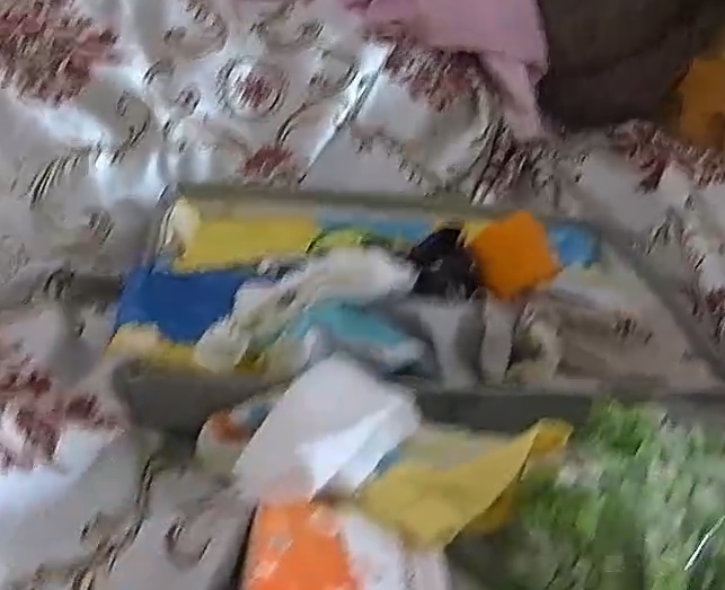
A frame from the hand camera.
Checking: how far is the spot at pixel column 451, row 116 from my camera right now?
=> That's 77.8 centimeters.
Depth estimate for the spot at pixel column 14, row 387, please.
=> Somewhere near 41.1 centimeters.
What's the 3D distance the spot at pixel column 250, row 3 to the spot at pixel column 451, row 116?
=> roughly 22.8 centimeters
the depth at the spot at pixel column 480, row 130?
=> 78.3 centimeters from the camera.
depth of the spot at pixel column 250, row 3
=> Somewhere near 80.3 centimeters.
